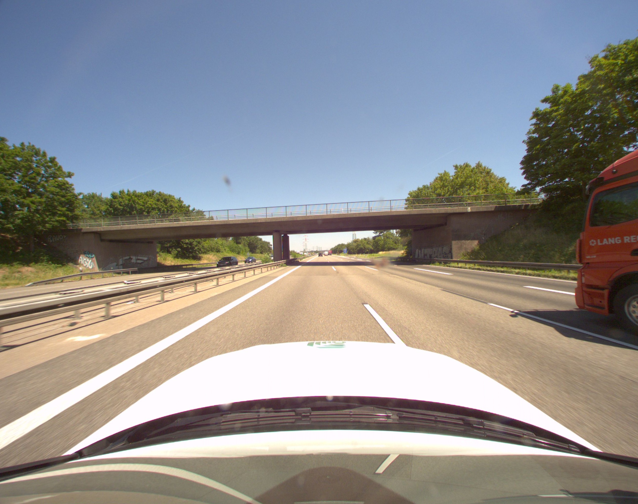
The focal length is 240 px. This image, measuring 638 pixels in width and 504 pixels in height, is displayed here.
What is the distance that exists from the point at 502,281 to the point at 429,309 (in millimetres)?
8681

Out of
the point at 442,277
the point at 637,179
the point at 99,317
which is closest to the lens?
the point at 637,179

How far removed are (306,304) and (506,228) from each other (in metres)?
29.1

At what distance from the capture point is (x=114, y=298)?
586cm

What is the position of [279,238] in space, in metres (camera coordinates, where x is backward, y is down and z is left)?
(-31.42, -1.60, 5.73)

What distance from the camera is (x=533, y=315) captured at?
5.68m

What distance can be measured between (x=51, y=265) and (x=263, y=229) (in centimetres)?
2537

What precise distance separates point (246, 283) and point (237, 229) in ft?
68.4

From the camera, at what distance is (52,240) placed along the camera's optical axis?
108ft

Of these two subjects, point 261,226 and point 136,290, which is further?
point 261,226

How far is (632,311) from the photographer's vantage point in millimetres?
4458

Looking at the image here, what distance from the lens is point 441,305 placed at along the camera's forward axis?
22.6 ft

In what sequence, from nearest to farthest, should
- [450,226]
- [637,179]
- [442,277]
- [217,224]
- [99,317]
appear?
1. [637,179]
2. [99,317]
3. [442,277]
4. [450,226]
5. [217,224]

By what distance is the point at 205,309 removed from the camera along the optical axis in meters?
6.72

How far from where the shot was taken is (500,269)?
1786 centimetres

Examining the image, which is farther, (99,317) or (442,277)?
(442,277)

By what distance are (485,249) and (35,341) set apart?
30269 millimetres

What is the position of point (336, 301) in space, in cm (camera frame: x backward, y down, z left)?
(-750, 158, -40)

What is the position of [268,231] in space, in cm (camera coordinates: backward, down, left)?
(-3197, -258, 731)

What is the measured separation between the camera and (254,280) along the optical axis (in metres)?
13.6

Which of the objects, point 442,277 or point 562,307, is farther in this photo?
point 442,277

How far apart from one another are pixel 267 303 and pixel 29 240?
4374 cm

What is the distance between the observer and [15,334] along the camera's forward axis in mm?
4879
